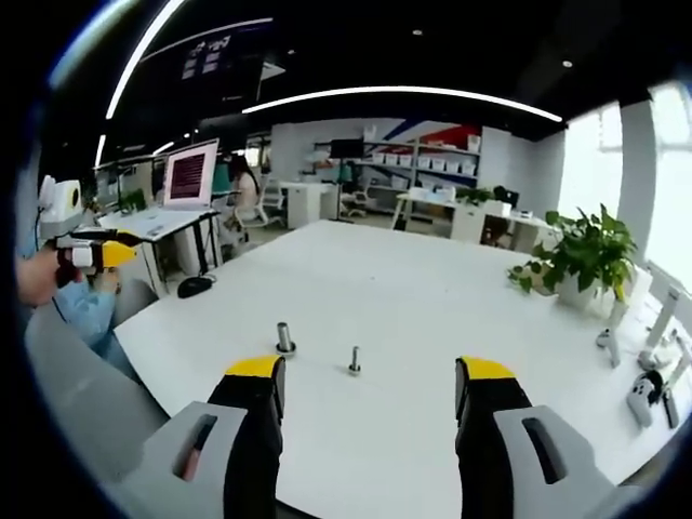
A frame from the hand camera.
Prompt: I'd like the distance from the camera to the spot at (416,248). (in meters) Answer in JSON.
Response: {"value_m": 0.950}

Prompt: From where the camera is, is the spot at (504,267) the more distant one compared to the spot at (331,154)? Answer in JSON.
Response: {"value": false}

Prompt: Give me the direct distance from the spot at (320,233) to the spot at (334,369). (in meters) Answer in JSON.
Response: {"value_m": 0.802}

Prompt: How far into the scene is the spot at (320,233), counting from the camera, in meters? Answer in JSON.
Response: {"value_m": 1.069}

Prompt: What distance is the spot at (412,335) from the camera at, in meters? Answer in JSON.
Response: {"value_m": 0.434}

